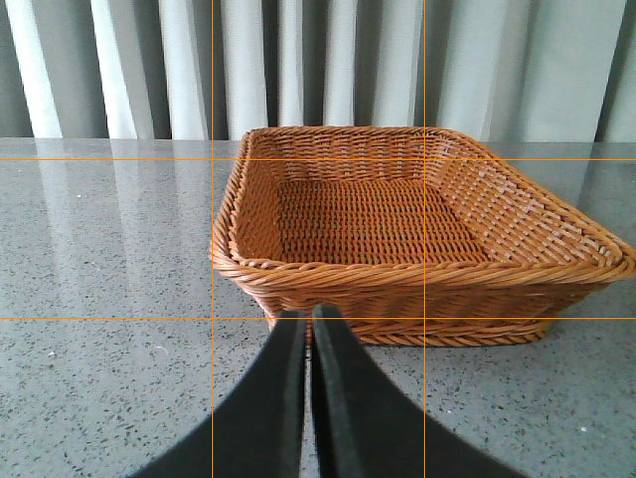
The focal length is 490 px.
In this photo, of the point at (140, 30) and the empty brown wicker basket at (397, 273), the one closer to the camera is the empty brown wicker basket at (397, 273).
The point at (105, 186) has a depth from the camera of 55.9 centimetres.
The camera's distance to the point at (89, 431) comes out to 24.6 centimetres.
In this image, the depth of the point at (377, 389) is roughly 7.7 centimetres.
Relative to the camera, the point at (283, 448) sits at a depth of 6.3 centimetres.
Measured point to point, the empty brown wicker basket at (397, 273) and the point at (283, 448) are 20.2 centimetres apart.
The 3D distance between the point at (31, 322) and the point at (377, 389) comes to 32.3 centimetres.
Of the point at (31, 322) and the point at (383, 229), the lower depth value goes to the point at (31, 322).
